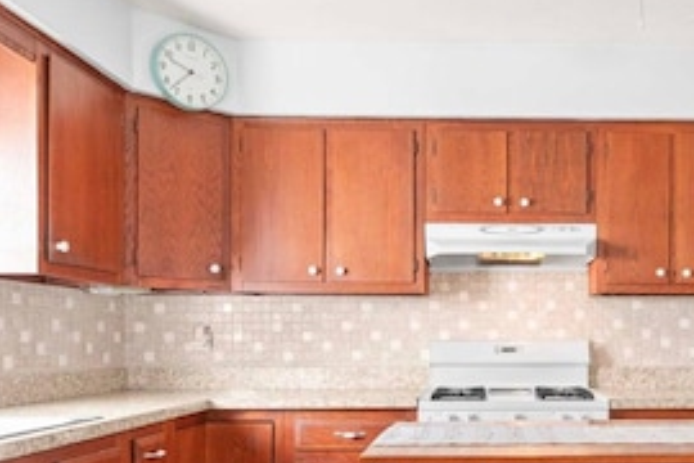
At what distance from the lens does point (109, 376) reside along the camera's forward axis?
12.7 feet

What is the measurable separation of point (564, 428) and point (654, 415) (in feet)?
4.49

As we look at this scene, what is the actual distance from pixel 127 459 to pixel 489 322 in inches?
69.6

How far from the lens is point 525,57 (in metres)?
3.67

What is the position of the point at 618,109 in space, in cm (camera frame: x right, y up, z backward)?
(125, 56, -357)

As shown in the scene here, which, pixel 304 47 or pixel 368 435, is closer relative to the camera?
pixel 368 435

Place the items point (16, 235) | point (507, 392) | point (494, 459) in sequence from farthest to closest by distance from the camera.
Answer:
point (507, 392) > point (16, 235) > point (494, 459)

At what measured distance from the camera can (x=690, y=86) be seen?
353cm

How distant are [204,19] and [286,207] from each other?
0.84 metres

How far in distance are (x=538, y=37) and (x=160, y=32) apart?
1.62 meters

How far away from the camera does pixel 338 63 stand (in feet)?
12.5

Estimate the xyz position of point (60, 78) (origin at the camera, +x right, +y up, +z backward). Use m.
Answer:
(-0.98, 0.52, -3.20)

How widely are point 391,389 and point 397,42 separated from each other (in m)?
1.59

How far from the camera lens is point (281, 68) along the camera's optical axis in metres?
3.86

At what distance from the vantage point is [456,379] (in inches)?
146

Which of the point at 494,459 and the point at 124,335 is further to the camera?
the point at 124,335

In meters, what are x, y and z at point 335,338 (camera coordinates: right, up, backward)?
(-0.04, -0.53, -3.90)

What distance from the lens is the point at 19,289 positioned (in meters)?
3.35

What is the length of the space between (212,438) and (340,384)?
73 cm

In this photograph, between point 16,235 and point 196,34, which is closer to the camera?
point 16,235

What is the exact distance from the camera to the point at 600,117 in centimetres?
358

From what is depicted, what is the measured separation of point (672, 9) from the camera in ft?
10.4

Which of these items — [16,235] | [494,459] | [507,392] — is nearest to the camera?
[494,459]
